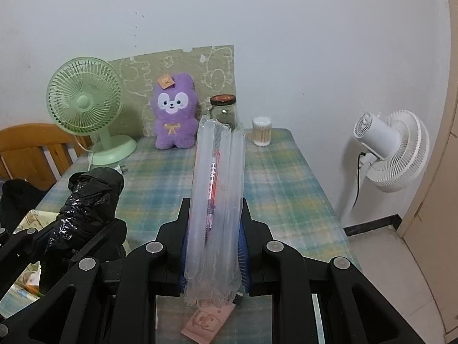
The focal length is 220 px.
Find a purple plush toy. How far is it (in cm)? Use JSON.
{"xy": [174, 104], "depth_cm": 61.1}
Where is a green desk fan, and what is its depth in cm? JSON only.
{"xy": [85, 89], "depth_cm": 46.9}
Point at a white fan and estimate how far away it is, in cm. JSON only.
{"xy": [396, 139], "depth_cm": 51.6}
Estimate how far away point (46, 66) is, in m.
0.609
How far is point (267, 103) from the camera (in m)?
0.688
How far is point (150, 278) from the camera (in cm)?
6.4
